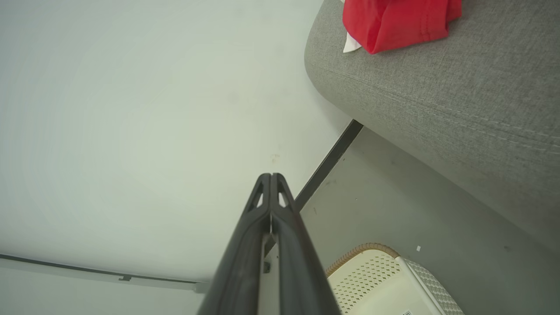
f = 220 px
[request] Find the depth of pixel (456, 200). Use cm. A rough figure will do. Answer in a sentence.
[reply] Pixel (456, 200) appears at a camera distance of 42 centimeters.
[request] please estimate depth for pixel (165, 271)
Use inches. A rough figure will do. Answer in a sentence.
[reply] Pixel (165, 271) sits 33 inches from the camera.
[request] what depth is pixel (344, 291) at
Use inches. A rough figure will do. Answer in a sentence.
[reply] Pixel (344, 291) lies at roughly 19 inches from the camera.
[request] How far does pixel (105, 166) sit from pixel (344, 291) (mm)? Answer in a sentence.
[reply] The actual distance between pixel (344, 291) and pixel (105, 166) is close to 678 millimeters.
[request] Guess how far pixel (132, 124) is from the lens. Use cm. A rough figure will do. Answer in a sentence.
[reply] The distance from the camera to pixel (132, 124) is 51 centimeters.
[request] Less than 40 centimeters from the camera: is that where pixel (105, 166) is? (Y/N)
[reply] N
